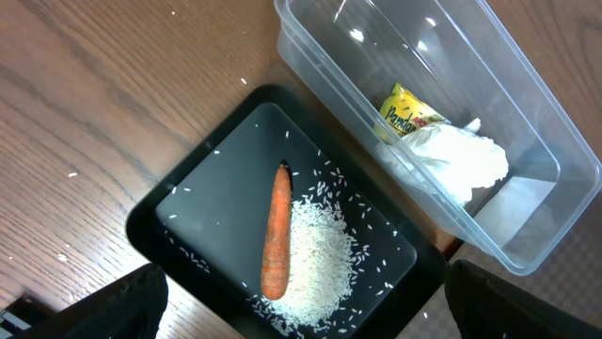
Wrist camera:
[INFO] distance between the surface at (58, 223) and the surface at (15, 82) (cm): 12.7
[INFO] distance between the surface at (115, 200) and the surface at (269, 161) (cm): 14.8
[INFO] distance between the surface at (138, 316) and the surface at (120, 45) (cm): 27.4
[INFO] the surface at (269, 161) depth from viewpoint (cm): 30.7
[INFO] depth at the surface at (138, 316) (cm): 8.2
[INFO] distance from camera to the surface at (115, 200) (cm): 28.1
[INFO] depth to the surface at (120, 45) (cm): 27.5
